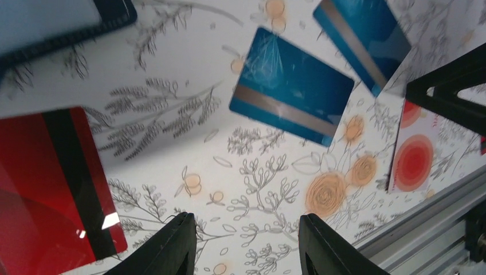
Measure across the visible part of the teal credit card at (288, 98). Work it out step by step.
Physical span ≈ 5.3 cm
Edges: (277, 128), (307, 53)
Span in pixels = √((307 − 277)² + (128 − 53)²) = 81 px
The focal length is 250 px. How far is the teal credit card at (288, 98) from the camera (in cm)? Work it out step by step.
Distance from the camera = focal length × physical span ÷ span in pixels = 250 × 5.3 ÷ 81 = 16.4 cm
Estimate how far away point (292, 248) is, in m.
0.193
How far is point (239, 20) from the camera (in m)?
0.141
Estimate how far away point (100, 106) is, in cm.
12.4
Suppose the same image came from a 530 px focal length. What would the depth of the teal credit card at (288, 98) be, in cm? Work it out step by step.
Distance from the camera = focal length × physical span ÷ span in pixels = 530 × 5.3 ÷ 81 = 34.7 cm
